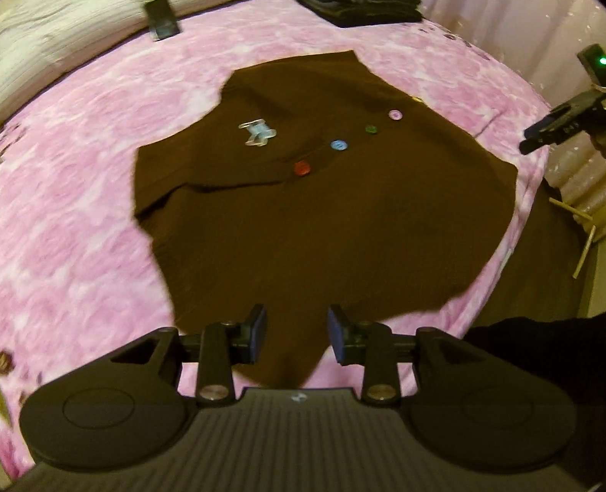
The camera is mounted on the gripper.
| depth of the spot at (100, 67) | 18.1 inches |
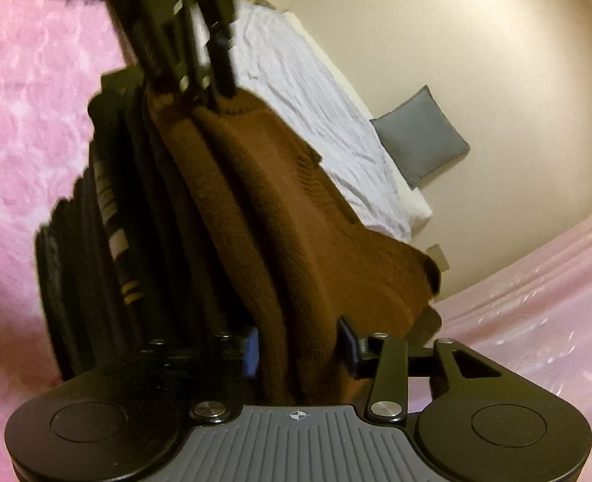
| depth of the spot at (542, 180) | 42.7 inches |
